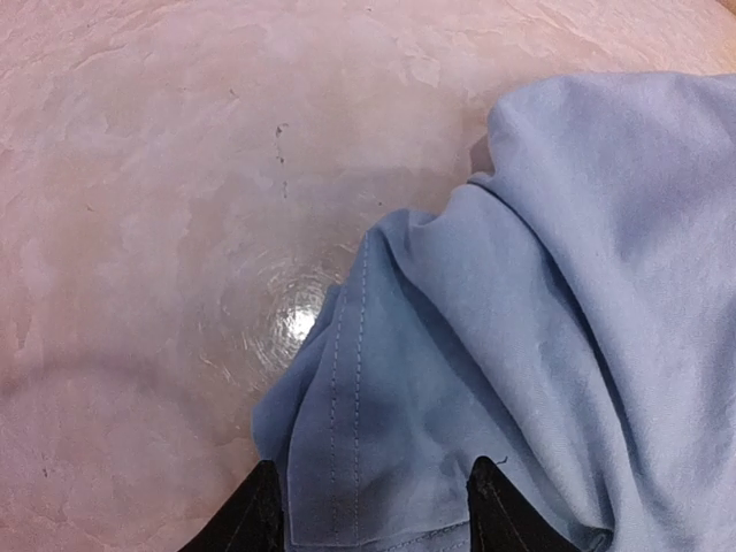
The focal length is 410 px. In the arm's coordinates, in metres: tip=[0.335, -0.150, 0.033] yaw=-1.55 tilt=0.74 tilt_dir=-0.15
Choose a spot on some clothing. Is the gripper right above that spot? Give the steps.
Clothing: pixel (543, 327)
Going straight down, the gripper lands at: (366, 467)
Offset right in the image ~ 0.051 m
Offset up in the image ~ 0.038 m
Image right, in the arm's axes = (cos(yaw), sin(yaw)) = (cos(-1.55), sin(-1.55)) = (0.021, -1.000)
Image up, in the arm's axes = (-sin(yaw), cos(yaw)) = (1.000, 0.021)
Move = offset right * image right + offset up * image up = 0.051 * (0.021, -1.000) + 0.038 * (1.000, 0.021) = (0.039, -0.050) m
Target = tip + move = (0.335, -0.150) + (0.039, -0.050) = (0.374, -0.200) m
Distance to move = sqrt(0.039**2 + (-0.050)**2) = 0.063 m
Lined up (within 0.02 m)? 0.063 >= 0.02, so no
